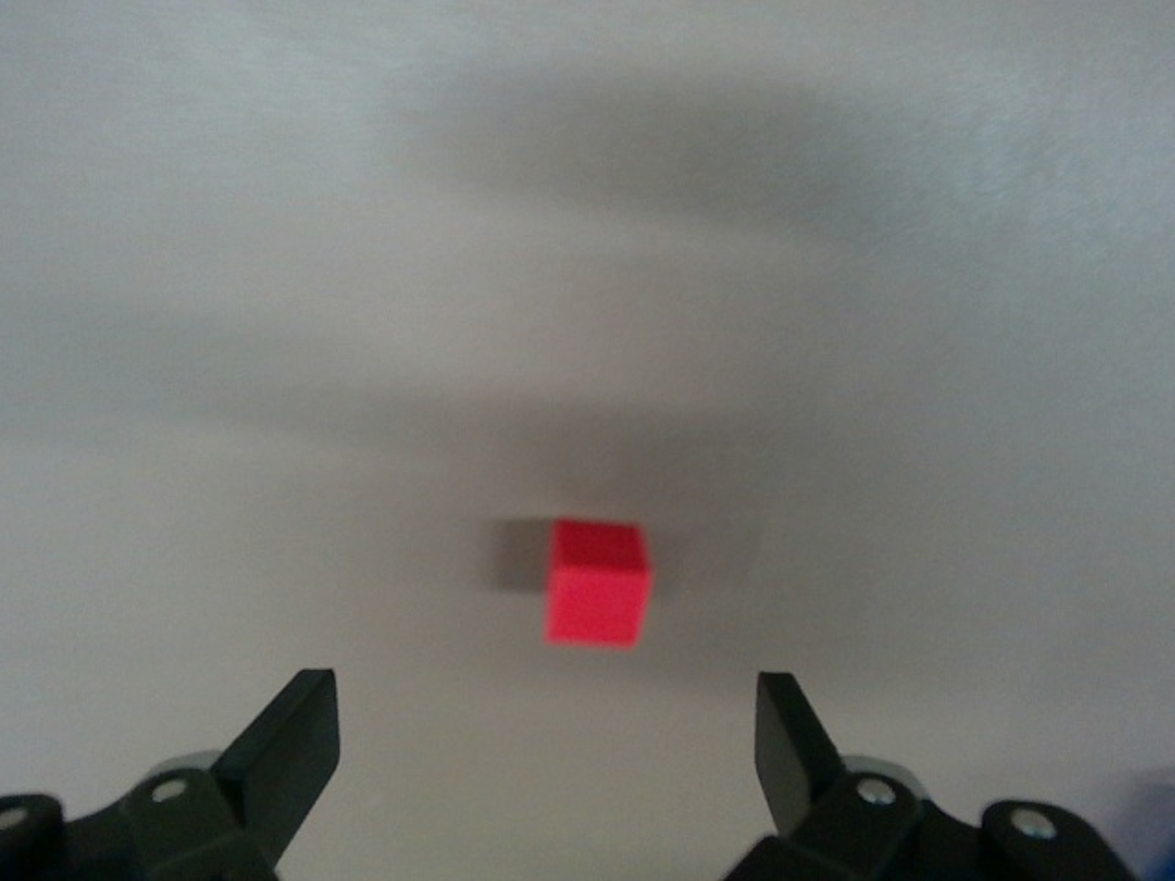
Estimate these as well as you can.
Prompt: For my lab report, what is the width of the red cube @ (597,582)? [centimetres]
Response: 3.7 centimetres.

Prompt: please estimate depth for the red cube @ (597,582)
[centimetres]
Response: 25.7 centimetres.

